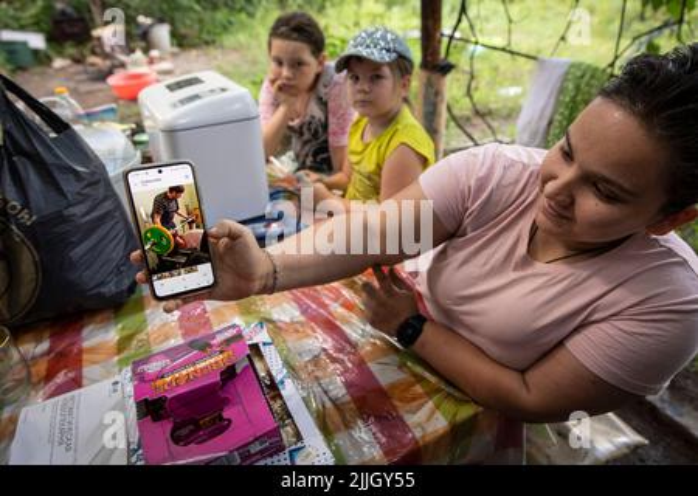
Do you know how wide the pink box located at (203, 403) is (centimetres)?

18.1

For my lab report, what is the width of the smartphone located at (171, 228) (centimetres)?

8.9

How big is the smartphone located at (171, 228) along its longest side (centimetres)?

17.5

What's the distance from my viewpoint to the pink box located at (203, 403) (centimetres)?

68.2

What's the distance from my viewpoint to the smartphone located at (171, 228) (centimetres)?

73.6

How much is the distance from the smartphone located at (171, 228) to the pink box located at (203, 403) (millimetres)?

229

